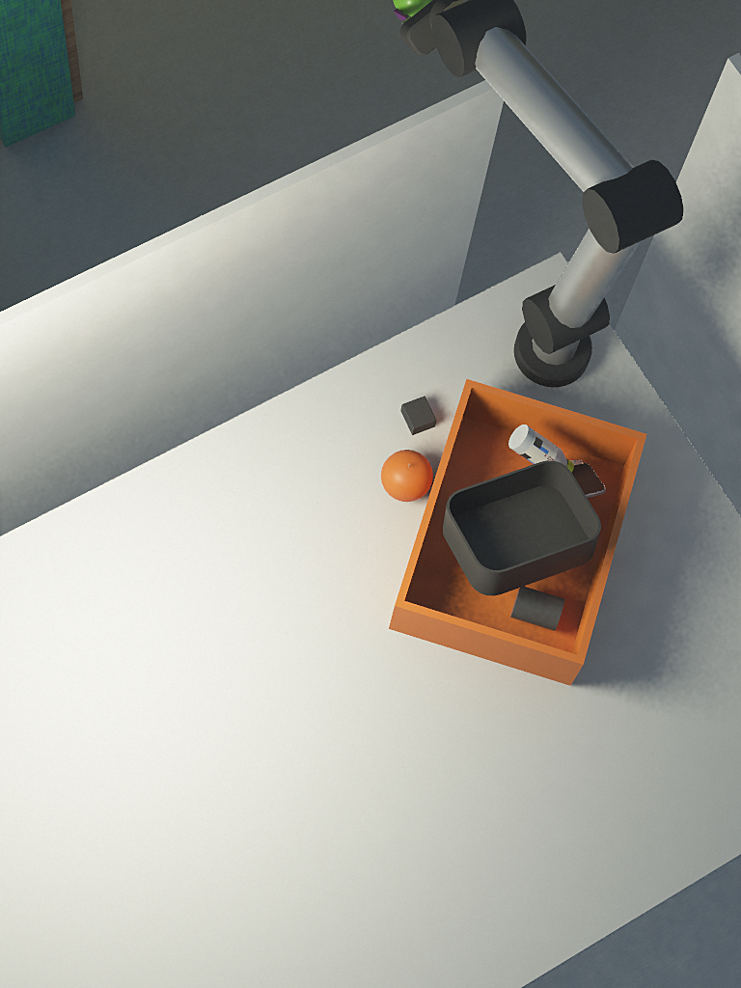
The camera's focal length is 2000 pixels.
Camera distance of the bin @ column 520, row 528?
~3.13 m
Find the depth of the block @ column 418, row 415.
~3.26 m
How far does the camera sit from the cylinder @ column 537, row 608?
~3.13 m
